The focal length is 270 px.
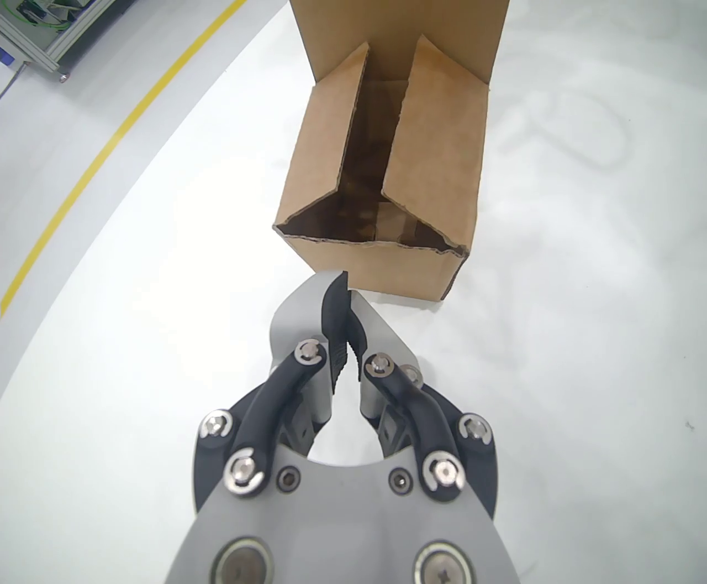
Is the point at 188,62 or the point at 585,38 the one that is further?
the point at 188,62

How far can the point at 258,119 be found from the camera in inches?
9.58

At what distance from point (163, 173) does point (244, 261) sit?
141 mm

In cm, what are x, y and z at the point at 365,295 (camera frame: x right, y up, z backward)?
(1.4, 0.0, -18.2)

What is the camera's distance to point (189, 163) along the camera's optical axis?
0.248 metres

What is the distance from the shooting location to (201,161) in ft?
0.807

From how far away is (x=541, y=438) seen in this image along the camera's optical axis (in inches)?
5.68

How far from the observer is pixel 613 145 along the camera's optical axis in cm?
17.0

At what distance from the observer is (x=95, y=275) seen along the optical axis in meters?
0.243

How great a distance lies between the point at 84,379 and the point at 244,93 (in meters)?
0.310

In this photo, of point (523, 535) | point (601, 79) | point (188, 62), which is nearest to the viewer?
point (523, 535)

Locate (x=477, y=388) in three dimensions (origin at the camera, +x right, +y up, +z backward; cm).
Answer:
(8.1, -5.7, -15.8)

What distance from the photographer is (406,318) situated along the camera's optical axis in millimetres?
176

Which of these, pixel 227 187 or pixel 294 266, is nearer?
pixel 294 266

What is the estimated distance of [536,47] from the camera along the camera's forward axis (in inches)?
7.89

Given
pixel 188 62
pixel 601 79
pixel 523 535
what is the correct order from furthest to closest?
pixel 188 62 > pixel 601 79 > pixel 523 535

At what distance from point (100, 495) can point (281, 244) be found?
254 mm

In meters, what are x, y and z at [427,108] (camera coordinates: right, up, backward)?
(0.035, 0.078, -0.108)

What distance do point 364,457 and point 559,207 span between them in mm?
208

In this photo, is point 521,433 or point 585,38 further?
point 585,38

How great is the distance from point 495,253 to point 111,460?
33.5cm

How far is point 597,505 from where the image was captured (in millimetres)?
129

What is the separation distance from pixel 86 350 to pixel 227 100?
27.6 cm
